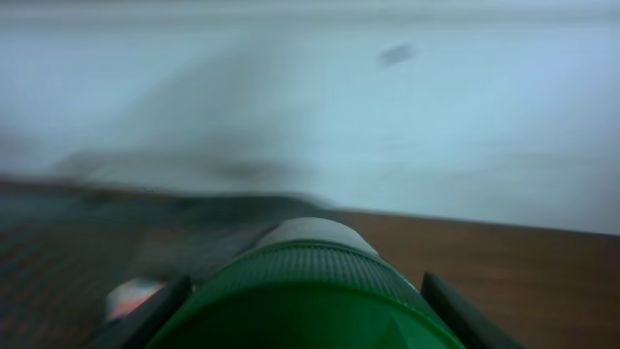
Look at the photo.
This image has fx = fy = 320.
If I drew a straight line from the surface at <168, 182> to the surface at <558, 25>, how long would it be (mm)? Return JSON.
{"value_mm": 623}
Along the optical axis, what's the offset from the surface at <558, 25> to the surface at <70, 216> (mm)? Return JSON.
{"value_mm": 319}
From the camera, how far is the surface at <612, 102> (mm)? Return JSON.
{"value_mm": 352}
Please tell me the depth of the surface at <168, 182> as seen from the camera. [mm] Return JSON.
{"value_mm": 612}
